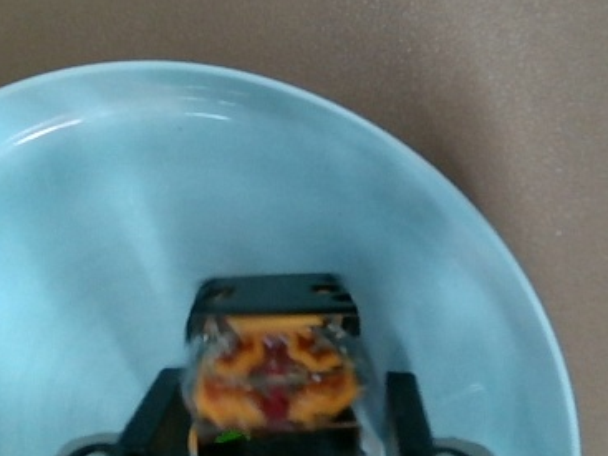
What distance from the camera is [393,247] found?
0.15 metres

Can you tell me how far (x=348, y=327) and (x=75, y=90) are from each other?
7.9 centimetres

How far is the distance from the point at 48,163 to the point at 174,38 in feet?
0.14

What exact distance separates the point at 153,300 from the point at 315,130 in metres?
0.06

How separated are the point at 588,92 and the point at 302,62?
0.217 feet

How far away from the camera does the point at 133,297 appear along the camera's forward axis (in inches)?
6.34

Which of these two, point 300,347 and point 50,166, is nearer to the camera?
point 300,347

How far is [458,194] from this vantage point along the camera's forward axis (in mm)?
138

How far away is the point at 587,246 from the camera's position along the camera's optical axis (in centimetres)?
14.9

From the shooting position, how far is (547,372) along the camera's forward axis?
145 millimetres

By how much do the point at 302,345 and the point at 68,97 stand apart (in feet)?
0.25

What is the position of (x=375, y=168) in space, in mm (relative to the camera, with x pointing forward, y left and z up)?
(142, -16, 13)

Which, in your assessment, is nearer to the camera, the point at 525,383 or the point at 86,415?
the point at 525,383

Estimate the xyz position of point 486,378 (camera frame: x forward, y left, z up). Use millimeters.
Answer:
(153, -43, -35)

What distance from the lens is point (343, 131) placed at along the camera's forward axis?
0.14 m

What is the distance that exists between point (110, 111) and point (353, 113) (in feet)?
0.18

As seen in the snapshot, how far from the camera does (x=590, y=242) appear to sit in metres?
0.15

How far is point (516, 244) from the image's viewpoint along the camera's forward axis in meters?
0.15

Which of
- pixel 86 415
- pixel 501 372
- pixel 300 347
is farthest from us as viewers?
pixel 86 415

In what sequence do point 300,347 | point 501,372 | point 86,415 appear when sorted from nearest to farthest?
point 300,347
point 501,372
point 86,415

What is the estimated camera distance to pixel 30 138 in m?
0.15

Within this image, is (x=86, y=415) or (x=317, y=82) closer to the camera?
(x=317, y=82)

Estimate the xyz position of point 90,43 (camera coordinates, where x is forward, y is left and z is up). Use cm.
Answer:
(15.2, 5.1, 4.4)
